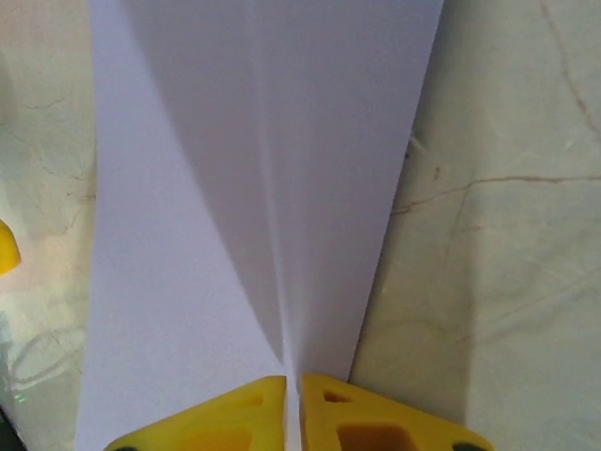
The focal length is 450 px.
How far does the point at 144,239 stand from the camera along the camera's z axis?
126 millimetres

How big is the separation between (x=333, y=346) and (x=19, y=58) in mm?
161

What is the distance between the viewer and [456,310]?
67 mm

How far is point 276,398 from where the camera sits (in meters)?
0.08

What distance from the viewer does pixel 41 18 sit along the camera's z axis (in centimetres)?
14.3

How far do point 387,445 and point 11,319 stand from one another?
0.27 metres

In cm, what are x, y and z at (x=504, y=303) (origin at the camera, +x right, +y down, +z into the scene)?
(2.8, 1.1, 6.2)

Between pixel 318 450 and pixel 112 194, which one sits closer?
pixel 318 450

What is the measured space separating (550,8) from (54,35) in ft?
0.47

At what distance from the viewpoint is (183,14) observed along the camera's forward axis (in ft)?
0.31

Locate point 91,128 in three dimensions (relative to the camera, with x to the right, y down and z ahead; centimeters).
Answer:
(-6.4, -3.0, 13.6)

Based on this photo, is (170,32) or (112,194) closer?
(170,32)

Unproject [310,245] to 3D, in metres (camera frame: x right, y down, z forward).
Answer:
(0.002, 0.004, 0.083)

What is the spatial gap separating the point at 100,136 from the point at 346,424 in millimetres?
107

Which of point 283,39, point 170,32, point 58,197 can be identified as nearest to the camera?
point 283,39

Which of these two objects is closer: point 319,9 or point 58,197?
point 319,9

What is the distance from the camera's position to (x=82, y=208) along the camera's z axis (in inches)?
6.04

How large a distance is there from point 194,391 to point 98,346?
65mm

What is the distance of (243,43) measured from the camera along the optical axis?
8.4cm

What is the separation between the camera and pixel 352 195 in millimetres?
75

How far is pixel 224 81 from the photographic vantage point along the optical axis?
0.09m

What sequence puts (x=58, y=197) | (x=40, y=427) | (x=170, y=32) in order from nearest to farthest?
(x=170, y=32) → (x=58, y=197) → (x=40, y=427)
